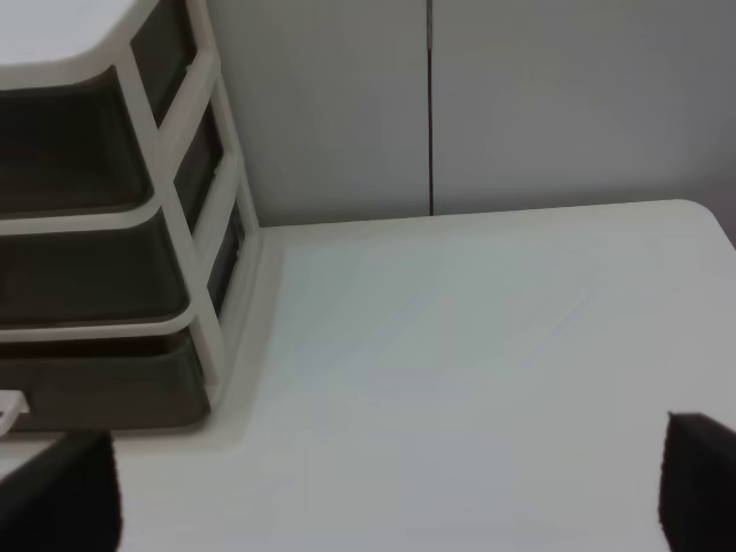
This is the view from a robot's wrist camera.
Input: Distance of point [680, 488] from the lens? In inches, please.
Output: 3.6 in.
Input: quick check: point [94, 258] or point [468, 101] closer to cam?
Output: Point [94, 258].
Input: Tell me: point [521, 124] or point [23, 413], which is nearer the camera?
Output: Point [23, 413].
Input: I need to know which of point [683, 500] and point [393, 354] is farther from the camera.
Output: Point [393, 354].
Input: how far is it point [94, 258] to point [393, 354]
In inches, please.
Output: 9.1 in.
